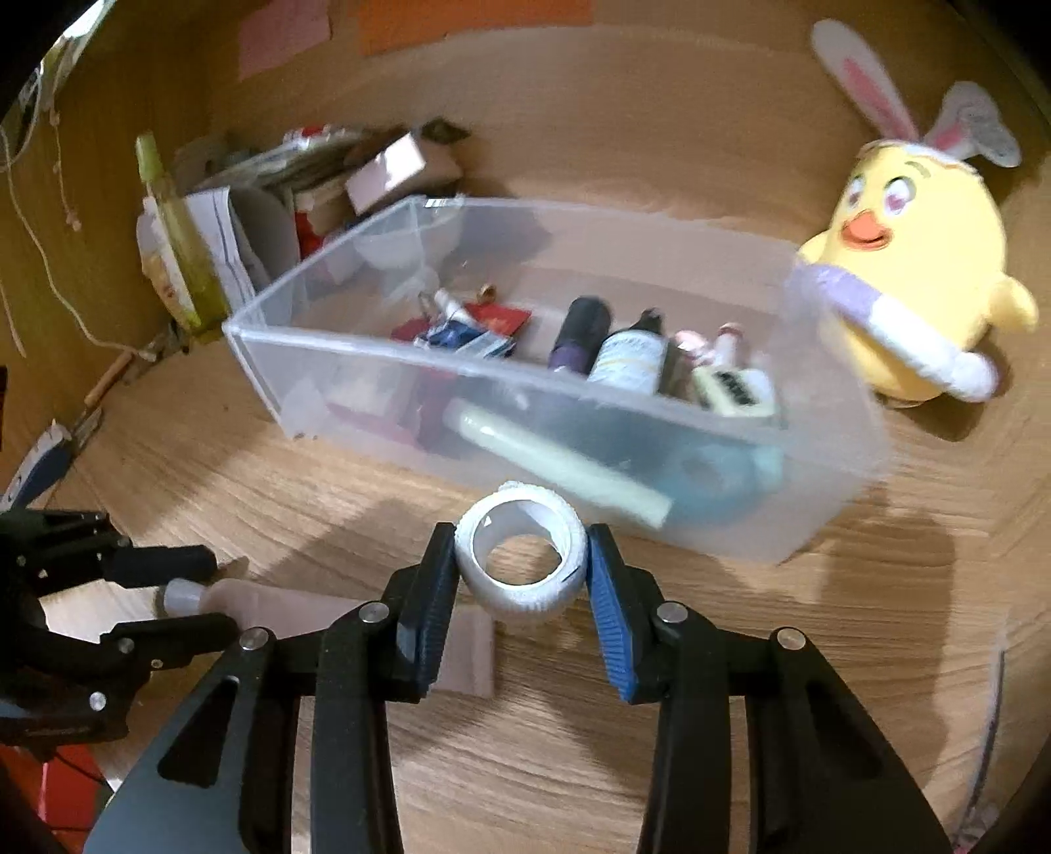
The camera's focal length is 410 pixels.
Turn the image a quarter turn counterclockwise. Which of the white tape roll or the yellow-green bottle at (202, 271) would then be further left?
the yellow-green bottle
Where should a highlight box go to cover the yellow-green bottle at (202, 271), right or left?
left
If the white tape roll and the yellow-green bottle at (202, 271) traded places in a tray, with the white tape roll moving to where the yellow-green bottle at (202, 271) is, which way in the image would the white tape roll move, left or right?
left
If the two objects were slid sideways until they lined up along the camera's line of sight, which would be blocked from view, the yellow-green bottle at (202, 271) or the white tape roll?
the yellow-green bottle
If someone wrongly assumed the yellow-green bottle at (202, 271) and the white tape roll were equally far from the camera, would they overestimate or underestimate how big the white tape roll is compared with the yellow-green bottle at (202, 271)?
overestimate
